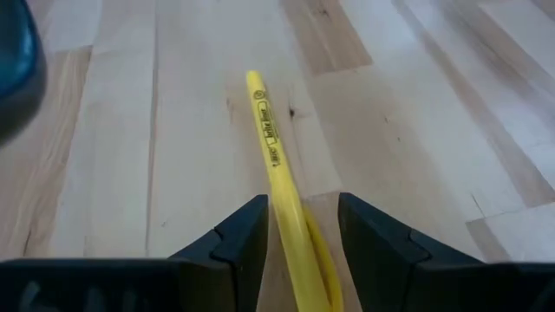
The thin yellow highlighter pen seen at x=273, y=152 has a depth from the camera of 13.3 cm.
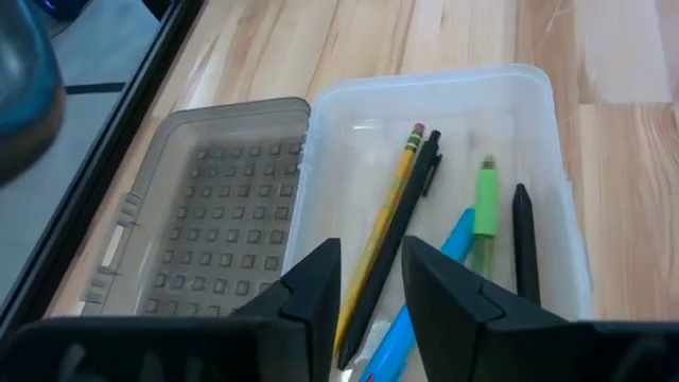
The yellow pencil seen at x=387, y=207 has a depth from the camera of 19.9 cm.
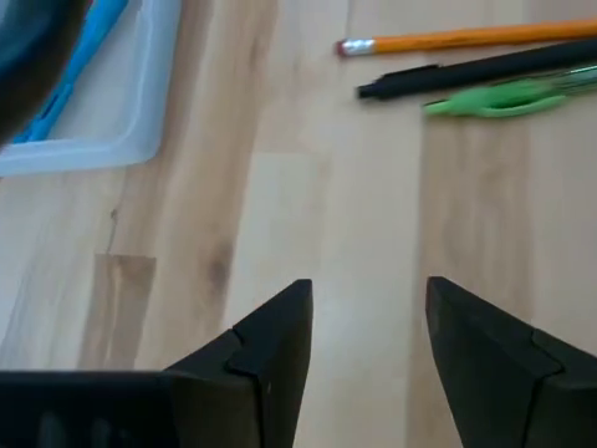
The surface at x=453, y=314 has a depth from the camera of 8.2 cm.
